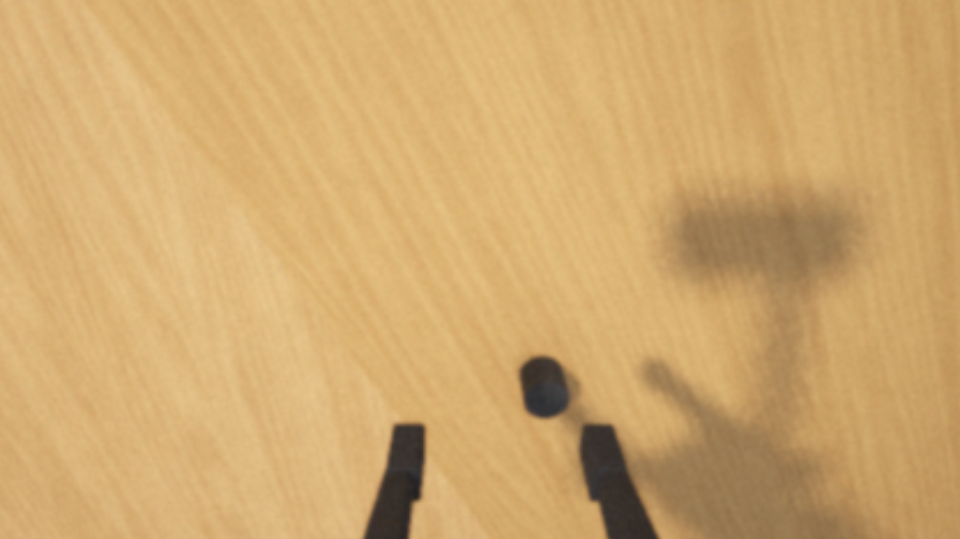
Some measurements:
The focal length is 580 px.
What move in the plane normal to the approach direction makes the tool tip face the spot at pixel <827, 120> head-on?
To center the spot at pixel <827, 120> on the tool axis, the gripper moves 13.9 cm right and 6.9 cm up.
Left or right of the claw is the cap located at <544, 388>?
To line up with the cap located at <544, 388>, the gripper must shift right.
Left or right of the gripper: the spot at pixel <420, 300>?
Compared with the jaws, the spot at pixel <420, 300> is off to the left.
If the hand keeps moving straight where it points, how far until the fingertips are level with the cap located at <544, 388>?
In the gripper's forward direction, the gap from the tips to the cap located at <544, 388> measures 9.3 cm.
